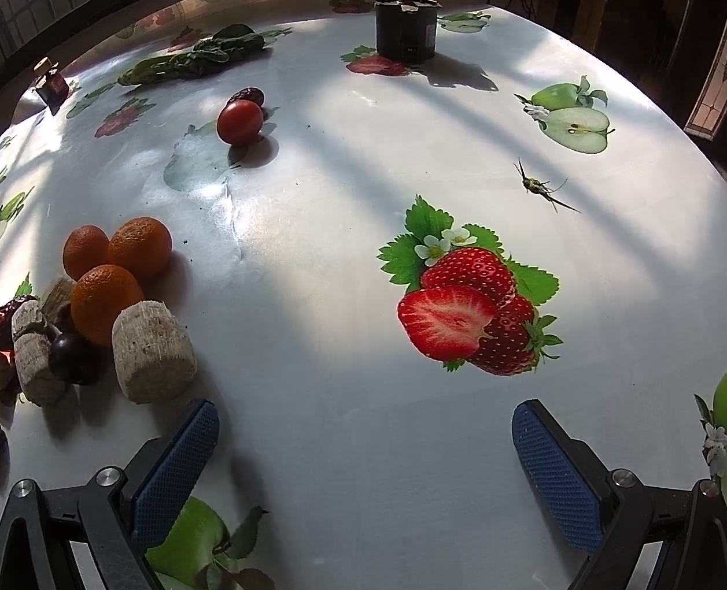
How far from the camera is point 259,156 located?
0.20 metres

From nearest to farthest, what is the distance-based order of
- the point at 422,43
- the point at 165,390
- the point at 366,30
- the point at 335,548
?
1. the point at 335,548
2. the point at 165,390
3. the point at 422,43
4. the point at 366,30

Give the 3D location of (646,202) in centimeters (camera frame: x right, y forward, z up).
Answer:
(17.8, 16.6, 5.9)

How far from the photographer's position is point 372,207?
0.557ft

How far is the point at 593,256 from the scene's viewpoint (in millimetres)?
149

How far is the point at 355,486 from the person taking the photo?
0.346 feet

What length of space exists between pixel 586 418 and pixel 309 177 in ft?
0.58

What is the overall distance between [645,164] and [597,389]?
0.17 meters

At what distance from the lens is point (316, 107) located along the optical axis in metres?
0.23

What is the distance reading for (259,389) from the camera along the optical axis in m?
0.12

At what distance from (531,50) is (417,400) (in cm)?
35.2

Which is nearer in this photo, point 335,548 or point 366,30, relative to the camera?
point 335,548

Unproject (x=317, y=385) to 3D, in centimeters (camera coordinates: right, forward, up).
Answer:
(-1.7, 12.5, -3.3)

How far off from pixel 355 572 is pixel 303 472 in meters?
0.04

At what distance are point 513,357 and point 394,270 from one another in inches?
2.39

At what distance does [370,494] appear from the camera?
4.08 inches

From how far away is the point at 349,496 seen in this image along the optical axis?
0.340 feet

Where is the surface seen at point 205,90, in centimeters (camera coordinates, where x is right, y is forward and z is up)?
(-14.8, 26.8, 19.2)

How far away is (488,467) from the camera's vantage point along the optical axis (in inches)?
4.14

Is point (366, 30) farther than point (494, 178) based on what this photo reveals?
Yes

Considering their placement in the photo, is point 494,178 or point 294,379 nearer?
point 294,379

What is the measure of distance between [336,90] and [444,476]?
0.26m

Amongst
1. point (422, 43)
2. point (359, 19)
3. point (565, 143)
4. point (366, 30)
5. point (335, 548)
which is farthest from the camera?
point (359, 19)
